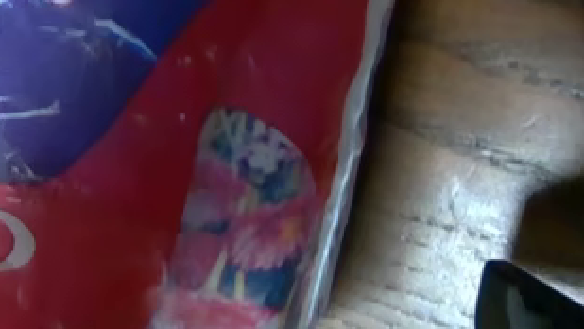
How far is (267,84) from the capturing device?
6.5 cm

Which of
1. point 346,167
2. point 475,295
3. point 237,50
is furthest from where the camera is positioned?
point 475,295

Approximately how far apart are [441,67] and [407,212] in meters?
0.028

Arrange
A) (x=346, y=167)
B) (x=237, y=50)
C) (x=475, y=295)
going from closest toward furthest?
(x=237, y=50)
(x=346, y=167)
(x=475, y=295)

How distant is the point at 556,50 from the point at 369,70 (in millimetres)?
33

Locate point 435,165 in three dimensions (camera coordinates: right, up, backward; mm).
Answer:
(24, 0, -110)

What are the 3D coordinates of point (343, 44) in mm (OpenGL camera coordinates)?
(6, 14, -69)

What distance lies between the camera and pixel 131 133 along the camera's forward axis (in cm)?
6.5

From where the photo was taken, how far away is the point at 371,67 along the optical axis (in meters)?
0.079

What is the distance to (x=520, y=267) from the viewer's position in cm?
11.0

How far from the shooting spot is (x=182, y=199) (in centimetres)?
6.8

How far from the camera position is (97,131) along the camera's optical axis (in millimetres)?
65

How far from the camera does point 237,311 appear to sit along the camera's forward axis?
78mm

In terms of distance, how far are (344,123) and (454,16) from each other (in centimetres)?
3.5

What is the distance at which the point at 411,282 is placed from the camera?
12.1 centimetres

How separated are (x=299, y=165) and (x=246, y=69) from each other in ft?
0.047

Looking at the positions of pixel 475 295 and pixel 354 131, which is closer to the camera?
pixel 354 131

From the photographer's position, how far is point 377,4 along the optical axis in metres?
0.072

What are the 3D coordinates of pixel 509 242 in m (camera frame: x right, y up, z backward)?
(0.036, -0.013, -0.109)

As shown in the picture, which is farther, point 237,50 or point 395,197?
point 395,197

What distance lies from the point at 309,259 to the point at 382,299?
1.87 inches

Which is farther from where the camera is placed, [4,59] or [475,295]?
[475,295]

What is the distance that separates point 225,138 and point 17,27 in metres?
0.026
